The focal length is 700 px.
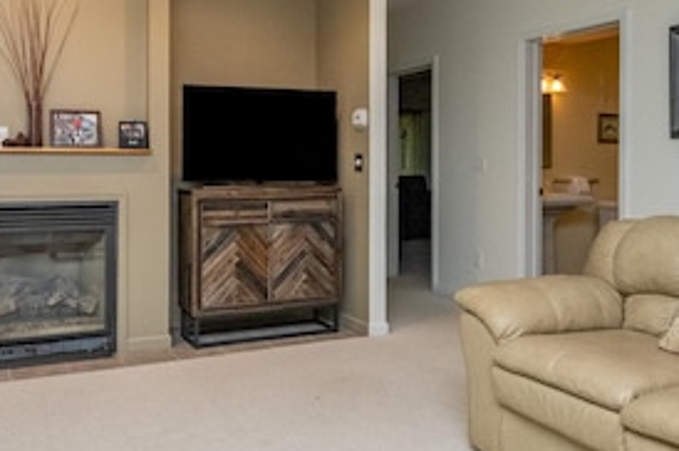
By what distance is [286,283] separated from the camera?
15.4 ft

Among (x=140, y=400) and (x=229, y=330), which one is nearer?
(x=140, y=400)

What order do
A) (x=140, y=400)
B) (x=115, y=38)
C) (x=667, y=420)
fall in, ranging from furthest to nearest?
(x=115, y=38) > (x=140, y=400) > (x=667, y=420)

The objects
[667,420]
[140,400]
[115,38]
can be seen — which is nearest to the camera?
[667,420]

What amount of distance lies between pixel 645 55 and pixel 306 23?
237 centimetres

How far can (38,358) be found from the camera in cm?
403

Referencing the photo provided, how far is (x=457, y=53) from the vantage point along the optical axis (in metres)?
5.95

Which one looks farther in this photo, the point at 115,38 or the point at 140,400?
the point at 115,38

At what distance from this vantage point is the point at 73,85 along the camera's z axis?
4290 mm

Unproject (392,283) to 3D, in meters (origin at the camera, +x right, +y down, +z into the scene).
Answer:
(0.50, 0.57, 6.98)

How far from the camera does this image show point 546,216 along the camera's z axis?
19.3 feet

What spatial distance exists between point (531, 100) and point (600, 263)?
2413 mm

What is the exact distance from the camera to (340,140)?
5080mm

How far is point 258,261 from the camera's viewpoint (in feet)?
15.2

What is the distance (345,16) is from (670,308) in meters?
3.11

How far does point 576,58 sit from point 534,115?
7.90 feet

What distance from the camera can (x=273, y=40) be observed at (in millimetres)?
5209

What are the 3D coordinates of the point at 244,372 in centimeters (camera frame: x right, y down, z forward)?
(-55, 82, 388)

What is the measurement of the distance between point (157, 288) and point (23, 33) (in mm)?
1790

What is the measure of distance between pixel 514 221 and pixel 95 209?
3040mm

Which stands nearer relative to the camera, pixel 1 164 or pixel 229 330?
pixel 1 164

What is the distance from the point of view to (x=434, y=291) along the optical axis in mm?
6413

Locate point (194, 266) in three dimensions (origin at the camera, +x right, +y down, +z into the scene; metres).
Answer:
(-0.96, 0.26, 4.47)
